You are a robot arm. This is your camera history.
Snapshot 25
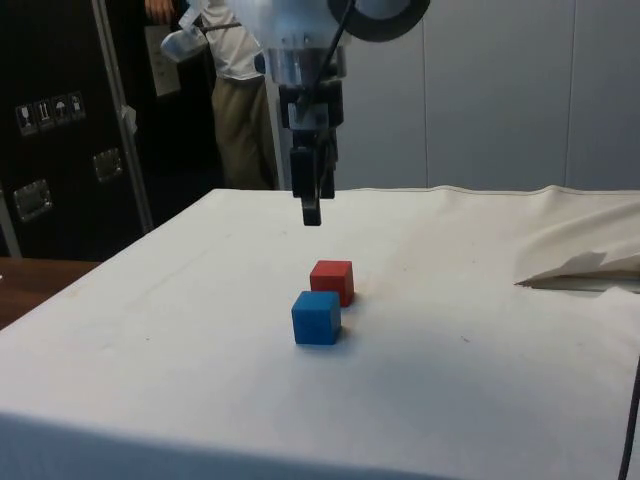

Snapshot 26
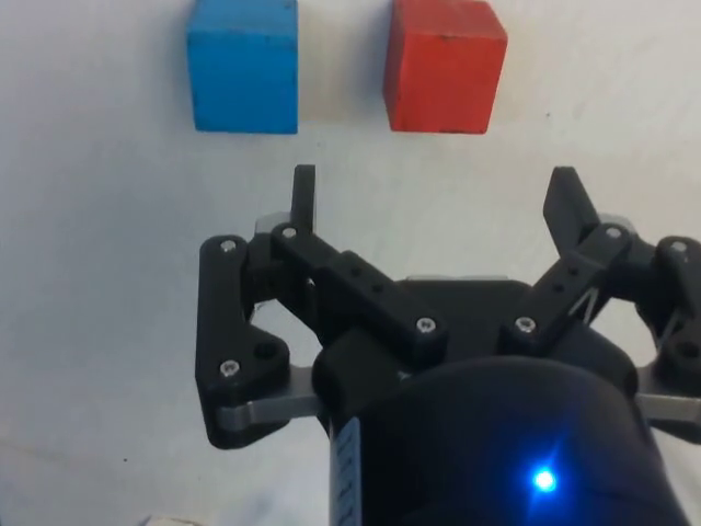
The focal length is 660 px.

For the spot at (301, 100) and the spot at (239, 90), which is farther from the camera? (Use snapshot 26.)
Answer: The spot at (301, 100).
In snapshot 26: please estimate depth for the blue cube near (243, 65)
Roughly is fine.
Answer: 30 cm.
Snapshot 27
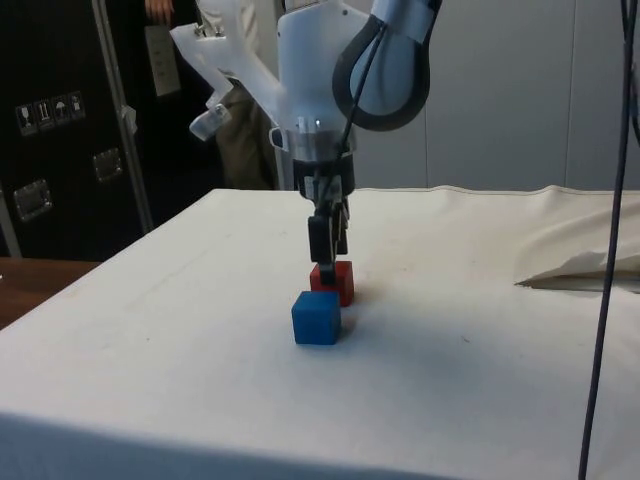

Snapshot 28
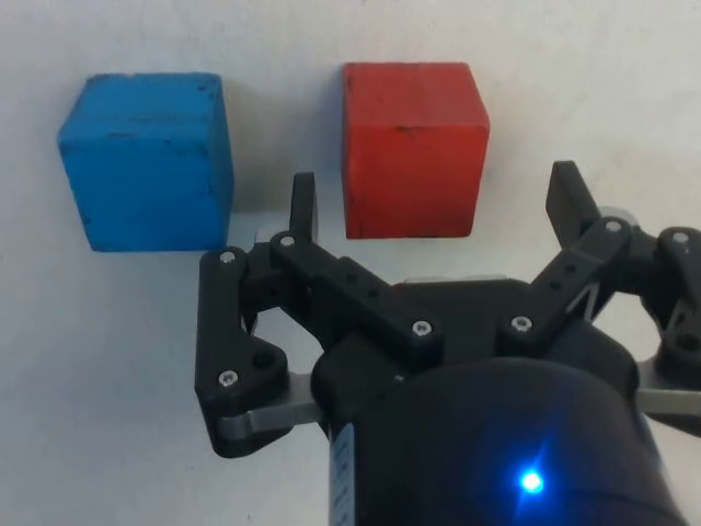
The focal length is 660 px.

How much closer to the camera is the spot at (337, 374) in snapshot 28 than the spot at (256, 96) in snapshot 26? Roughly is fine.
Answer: 18 cm.
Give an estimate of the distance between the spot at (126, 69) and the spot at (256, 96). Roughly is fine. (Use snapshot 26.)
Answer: 9 cm.
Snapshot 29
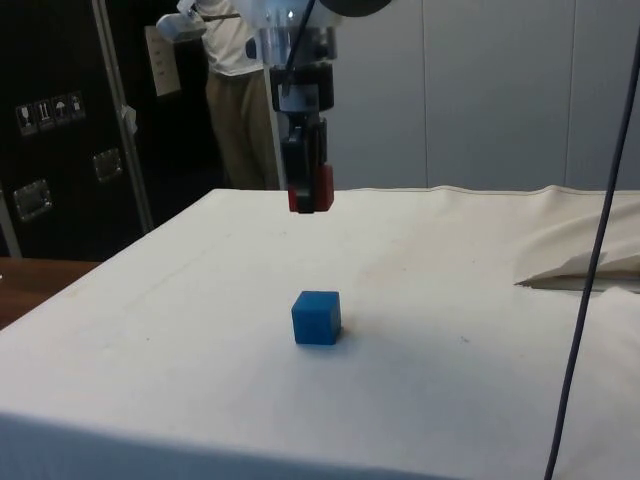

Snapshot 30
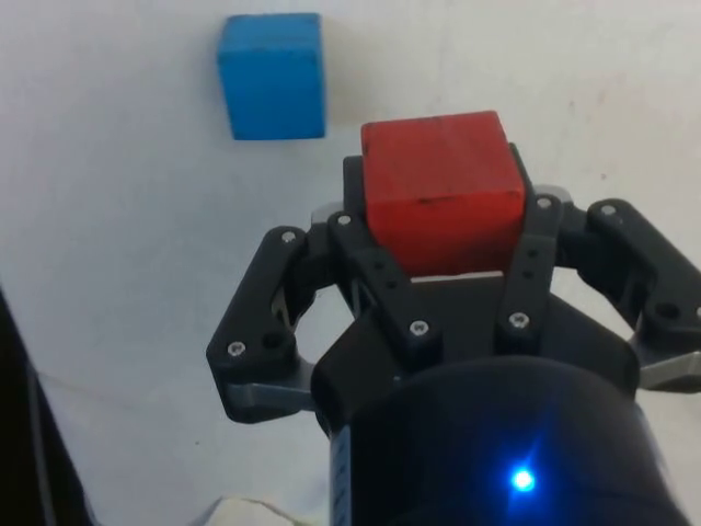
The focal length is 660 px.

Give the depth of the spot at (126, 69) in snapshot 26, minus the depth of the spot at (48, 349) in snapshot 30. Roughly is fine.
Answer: -18 cm.
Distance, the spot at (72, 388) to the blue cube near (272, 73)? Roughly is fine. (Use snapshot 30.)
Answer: 36 cm.
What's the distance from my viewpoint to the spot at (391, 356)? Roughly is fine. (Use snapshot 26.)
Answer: 14 cm.
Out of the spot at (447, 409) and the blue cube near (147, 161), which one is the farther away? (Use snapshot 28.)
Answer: The blue cube near (147, 161).
